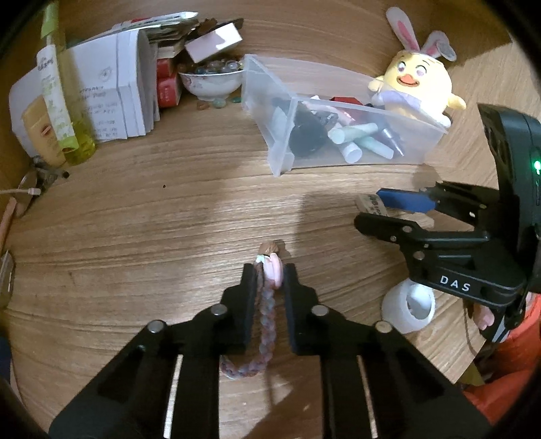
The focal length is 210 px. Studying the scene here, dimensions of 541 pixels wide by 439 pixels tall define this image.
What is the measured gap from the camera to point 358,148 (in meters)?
0.19

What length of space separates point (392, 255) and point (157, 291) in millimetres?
180

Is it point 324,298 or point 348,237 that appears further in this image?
point 348,237

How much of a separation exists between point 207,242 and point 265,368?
0.300ft

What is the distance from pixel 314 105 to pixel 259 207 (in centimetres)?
8.9

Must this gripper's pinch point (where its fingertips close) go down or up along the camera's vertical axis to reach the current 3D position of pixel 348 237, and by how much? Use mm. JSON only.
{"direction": "up", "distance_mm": 20}

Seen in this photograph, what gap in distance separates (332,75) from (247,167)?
0.22 metres

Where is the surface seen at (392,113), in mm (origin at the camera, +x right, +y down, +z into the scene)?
(117, -100, 156)

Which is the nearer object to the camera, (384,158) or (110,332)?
(110,332)

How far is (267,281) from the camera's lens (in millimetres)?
120

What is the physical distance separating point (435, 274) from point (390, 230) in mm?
53

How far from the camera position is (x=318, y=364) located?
0.328 feet

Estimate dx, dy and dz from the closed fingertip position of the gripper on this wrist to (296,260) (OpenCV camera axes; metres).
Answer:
(0.018, -0.006, 0.010)

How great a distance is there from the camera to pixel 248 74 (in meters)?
0.21

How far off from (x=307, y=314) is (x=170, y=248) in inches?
4.02

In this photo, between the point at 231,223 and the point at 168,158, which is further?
the point at 168,158

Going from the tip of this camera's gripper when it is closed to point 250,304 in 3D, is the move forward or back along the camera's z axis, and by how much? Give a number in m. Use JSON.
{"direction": "back", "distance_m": 0.047}

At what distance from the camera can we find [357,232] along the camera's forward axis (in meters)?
0.16

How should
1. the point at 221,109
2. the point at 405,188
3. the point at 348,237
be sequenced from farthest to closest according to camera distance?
the point at 221,109 → the point at 405,188 → the point at 348,237

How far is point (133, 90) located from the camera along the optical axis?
0.15 meters

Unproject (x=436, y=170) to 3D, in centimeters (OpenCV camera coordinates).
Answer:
(28.2, -8.1, 26.1)

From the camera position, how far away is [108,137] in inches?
7.21

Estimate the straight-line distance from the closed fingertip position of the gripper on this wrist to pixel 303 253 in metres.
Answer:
0.03

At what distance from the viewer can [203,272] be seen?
12.6 cm

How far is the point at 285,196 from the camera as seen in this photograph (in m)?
0.17

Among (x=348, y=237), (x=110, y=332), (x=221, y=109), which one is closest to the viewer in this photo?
(x=110, y=332)

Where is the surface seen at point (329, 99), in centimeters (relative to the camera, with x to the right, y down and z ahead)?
(9.7, -19.6, 29.1)
